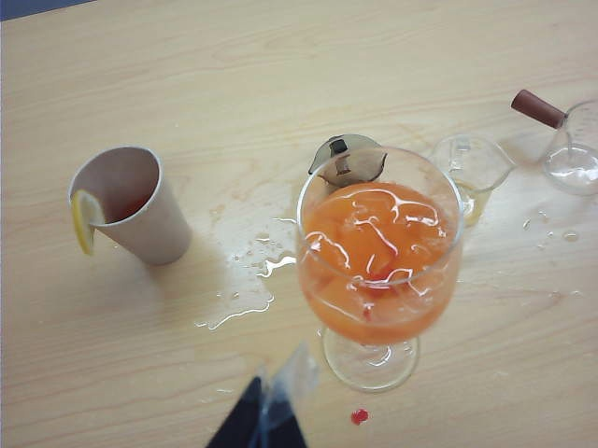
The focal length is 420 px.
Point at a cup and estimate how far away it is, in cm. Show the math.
Position in the image: (146, 223)
Endpoints: (85, 163), (190, 235)
Apparent size = √((190 − 85)² + (235 − 163)²) = 127 px
Actual size ≈ 10.6 cm
Distance = focal length × actual size / apparent size = 420 × 10.6 / 127 = 35.1 cm
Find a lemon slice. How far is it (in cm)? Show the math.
Position in the image: (86, 207)
Endpoints: (83, 189), (93, 243)
Apparent size = √((93 − 83)² + (243 − 189)²) = 55 px
Actual size ≈ 3.9 cm
Distance = focal length × actual size / apparent size = 420 × 3.9 / 55 = 29.8 cm
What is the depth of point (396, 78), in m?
0.484
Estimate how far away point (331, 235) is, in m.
0.200
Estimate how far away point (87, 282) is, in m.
0.395
